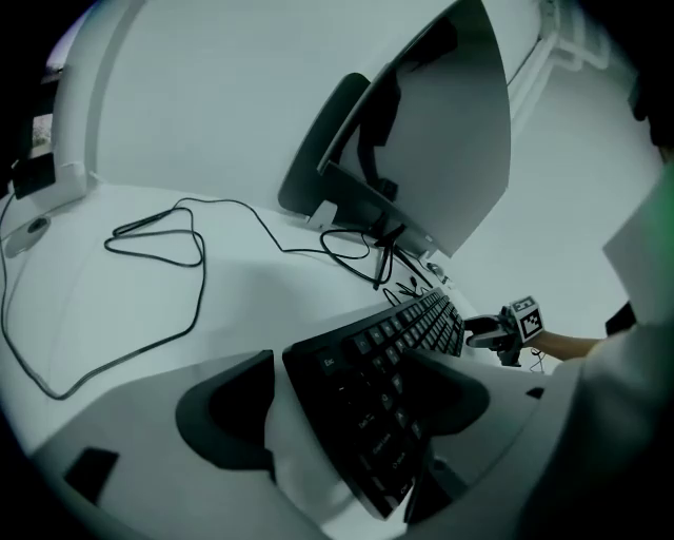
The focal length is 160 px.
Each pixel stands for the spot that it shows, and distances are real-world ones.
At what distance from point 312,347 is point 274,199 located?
243 mm

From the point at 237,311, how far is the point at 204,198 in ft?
0.628

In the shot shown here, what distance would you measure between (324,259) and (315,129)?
18.7cm

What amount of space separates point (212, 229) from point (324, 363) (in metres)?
0.184

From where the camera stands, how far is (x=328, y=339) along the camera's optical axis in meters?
0.106

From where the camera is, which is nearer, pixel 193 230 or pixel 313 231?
pixel 193 230

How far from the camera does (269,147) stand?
0.183 meters

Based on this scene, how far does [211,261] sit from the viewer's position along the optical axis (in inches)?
4.99

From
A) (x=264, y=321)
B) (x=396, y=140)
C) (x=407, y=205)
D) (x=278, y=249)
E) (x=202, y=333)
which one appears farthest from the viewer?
(x=407, y=205)

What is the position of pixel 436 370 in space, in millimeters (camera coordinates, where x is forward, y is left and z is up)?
(62, -46, -47)

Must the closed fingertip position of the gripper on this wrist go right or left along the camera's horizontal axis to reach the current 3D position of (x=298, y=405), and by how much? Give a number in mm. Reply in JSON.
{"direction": "left", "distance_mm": 36}

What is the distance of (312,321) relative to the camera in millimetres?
147

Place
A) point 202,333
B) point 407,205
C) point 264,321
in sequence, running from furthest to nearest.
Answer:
point 407,205 > point 264,321 > point 202,333

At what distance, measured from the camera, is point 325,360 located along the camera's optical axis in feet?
0.316

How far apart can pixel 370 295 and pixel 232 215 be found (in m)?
0.228

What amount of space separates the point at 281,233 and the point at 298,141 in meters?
0.141

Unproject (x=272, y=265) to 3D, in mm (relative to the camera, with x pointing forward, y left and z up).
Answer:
(170, 75, 7)

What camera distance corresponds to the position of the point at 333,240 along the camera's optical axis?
0.301 metres

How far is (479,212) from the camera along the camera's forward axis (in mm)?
401

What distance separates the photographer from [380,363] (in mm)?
107

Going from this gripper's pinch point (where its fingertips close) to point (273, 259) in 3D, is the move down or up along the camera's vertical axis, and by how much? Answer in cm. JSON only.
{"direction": "up", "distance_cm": 6.7}

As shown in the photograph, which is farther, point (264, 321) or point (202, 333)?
point (264, 321)

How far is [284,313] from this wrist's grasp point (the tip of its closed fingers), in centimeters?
6.5

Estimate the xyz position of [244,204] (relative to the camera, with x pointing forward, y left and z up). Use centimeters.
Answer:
(22.0, 15.0, 10.7)

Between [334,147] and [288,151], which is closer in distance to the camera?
[334,147]

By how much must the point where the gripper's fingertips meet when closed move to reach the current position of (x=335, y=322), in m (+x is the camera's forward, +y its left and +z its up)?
(0.052, 0.012, 0.001)

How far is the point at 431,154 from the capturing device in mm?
172
